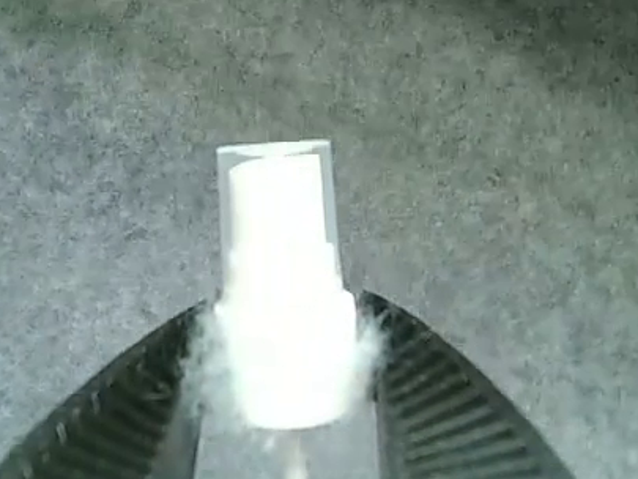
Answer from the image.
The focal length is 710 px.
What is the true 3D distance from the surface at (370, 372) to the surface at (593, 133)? 19.3 cm
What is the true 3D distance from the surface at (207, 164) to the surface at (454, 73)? 9.7 cm
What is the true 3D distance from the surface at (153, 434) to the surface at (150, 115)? 16.4 cm
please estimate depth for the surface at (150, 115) 24.3 cm
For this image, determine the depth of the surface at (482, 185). 26.5 cm
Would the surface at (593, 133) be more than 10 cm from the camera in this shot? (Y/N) Y
